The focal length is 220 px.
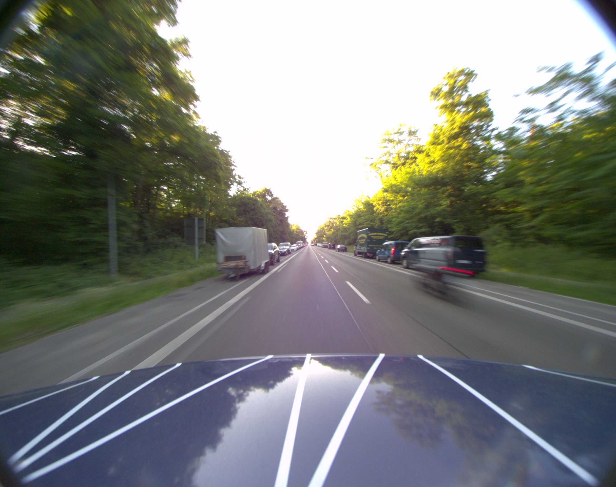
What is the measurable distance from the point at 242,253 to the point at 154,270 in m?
7.61

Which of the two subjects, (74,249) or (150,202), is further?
(150,202)

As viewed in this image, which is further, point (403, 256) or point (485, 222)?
point (485, 222)

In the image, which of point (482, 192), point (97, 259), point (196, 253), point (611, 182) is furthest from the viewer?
point (482, 192)

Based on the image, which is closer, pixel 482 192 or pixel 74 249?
pixel 74 249

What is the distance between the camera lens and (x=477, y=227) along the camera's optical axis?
19988 millimetres

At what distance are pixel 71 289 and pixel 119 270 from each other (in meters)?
4.87

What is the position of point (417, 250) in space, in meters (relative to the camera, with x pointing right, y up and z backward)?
(6.08, -0.23, -12.15)

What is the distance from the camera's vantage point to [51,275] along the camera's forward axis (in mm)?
8765

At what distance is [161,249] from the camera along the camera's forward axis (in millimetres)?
19591

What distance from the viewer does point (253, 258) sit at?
1005cm

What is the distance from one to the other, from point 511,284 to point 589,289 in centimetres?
822

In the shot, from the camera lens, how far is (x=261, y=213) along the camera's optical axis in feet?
122

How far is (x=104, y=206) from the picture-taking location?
35.8 feet

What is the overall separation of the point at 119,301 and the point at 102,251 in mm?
7478

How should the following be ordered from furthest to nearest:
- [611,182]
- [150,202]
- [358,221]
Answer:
[358,221]
[150,202]
[611,182]

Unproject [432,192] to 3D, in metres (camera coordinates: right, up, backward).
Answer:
(13.30, 5.70, -23.28)

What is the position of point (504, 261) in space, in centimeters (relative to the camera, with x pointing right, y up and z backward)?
(1213, -96, -1341)

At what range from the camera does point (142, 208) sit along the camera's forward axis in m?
19.4

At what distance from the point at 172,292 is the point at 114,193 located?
7110 mm

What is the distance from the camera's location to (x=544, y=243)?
15849 millimetres

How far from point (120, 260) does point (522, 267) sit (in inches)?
951

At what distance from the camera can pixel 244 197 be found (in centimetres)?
3855
